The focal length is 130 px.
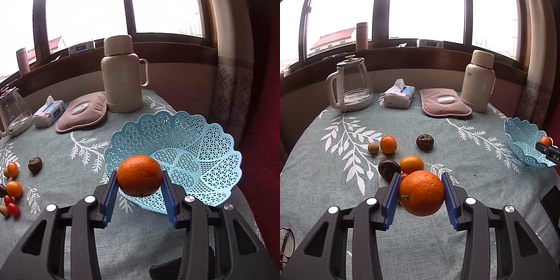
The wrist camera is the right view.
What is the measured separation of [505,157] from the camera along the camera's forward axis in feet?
0.947

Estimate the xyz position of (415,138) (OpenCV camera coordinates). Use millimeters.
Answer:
(-11, -5, 335)

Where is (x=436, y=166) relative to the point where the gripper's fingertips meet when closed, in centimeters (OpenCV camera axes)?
(3.4, 1.8, 13.5)

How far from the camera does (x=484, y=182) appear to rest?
23.3 centimetres

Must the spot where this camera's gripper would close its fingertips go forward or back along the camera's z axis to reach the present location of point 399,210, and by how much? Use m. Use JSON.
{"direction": "forward", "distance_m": 0.057}

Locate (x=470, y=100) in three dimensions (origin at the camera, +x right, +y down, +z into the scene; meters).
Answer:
(0.195, -0.155, 0.476)

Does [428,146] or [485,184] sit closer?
[485,184]

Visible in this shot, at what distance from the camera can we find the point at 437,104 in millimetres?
437

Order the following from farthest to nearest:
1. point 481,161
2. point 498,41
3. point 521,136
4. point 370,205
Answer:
point 498,41 → point 521,136 → point 481,161 → point 370,205

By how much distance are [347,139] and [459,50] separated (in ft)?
2.554

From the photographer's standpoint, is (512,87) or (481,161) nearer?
(481,161)

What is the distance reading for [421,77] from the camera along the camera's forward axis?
2.060 ft

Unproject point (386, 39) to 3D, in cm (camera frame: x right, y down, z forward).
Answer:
(-19.3, -58.0, 58.0)

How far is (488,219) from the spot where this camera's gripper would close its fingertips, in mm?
82

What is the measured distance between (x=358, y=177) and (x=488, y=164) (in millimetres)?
279

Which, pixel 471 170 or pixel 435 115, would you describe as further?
pixel 435 115

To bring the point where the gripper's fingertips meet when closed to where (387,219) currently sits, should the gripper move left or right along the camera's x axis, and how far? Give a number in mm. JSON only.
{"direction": "left", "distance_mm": 19}

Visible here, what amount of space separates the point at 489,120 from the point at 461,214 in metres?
0.452

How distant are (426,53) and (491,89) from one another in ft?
1.163

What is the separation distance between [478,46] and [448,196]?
948 millimetres

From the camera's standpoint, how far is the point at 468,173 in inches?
9.92

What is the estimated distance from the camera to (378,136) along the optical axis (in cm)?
32.9

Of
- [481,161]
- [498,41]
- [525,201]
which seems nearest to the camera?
[525,201]

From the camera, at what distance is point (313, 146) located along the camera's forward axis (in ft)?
0.893

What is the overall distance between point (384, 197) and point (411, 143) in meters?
0.241

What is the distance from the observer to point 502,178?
0.239 meters

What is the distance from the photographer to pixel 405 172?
8.99 inches
